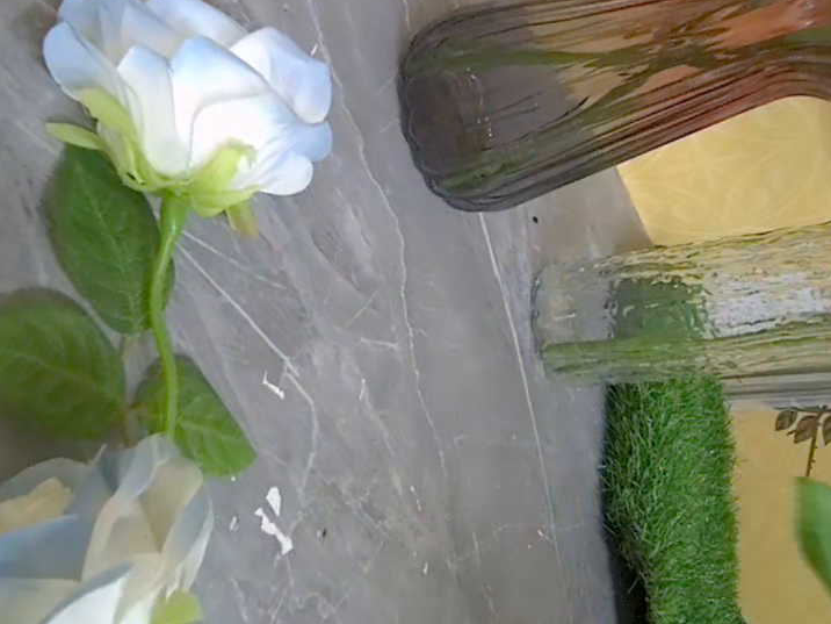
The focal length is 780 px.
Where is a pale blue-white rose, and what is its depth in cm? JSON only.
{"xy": [203, 99], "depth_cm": 21.9}
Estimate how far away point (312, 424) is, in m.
0.319
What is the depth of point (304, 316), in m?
0.325
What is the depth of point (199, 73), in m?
0.217
